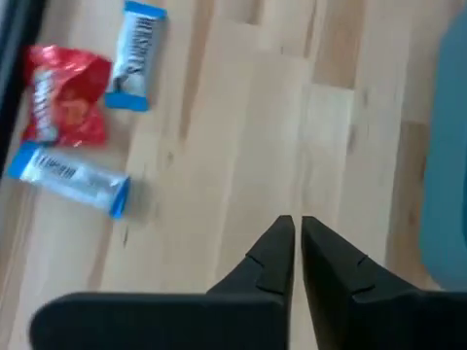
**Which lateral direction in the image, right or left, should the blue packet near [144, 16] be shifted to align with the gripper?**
right

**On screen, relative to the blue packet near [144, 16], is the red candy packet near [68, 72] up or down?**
down

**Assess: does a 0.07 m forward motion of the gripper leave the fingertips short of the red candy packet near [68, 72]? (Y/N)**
Y

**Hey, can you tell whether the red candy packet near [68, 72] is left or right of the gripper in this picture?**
left

